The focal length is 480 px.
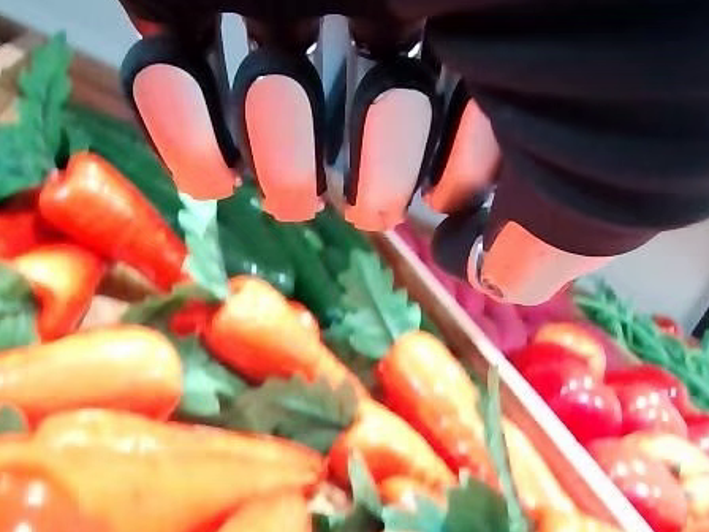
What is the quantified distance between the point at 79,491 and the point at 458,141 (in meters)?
0.107

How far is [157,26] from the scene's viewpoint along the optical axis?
0.266 feet

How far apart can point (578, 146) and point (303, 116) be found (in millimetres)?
55

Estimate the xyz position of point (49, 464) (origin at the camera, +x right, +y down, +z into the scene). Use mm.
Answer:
(-66, 43, 100)

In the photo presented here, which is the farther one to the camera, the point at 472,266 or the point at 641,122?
the point at 472,266

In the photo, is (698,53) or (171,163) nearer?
(698,53)

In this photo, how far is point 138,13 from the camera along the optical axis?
3.12 inches

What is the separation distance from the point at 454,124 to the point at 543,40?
0.143 ft

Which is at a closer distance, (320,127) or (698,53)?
(698,53)

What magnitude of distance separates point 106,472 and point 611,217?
0.374 ft

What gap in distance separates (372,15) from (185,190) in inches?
2.44

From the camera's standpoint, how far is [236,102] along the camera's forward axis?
3.78 inches

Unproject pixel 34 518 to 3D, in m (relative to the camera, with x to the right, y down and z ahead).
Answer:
(-0.062, 0.048, 0.088)

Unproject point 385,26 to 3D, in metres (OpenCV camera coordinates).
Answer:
(0.005, -0.039, 0.078)

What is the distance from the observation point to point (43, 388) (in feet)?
0.527

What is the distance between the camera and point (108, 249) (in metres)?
0.252

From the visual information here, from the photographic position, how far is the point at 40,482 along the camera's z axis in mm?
94

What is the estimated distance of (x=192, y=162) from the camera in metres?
0.105

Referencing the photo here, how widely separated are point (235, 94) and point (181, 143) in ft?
0.052

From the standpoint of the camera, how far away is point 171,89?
0.089 metres

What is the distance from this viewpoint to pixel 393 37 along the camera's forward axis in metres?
0.087
